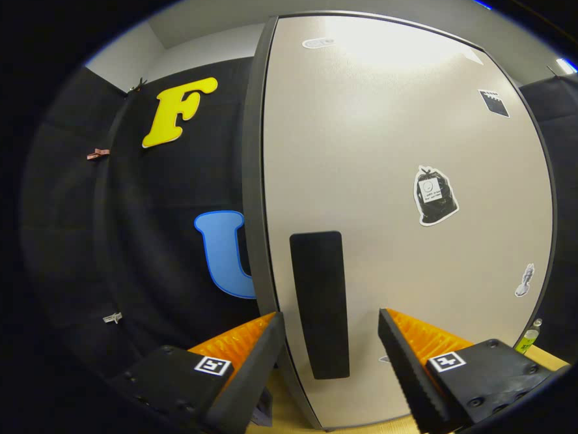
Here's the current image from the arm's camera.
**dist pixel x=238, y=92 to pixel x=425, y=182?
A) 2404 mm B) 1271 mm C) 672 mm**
C) 672 mm

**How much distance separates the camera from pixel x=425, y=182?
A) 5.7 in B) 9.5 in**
A) 5.7 in

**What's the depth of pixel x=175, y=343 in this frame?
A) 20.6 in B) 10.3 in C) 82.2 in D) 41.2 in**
A) 20.6 in

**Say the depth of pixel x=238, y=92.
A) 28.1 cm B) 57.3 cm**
B) 57.3 cm

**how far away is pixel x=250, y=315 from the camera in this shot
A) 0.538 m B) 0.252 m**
A) 0.538 m

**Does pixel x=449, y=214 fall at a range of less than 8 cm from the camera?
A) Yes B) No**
B) No

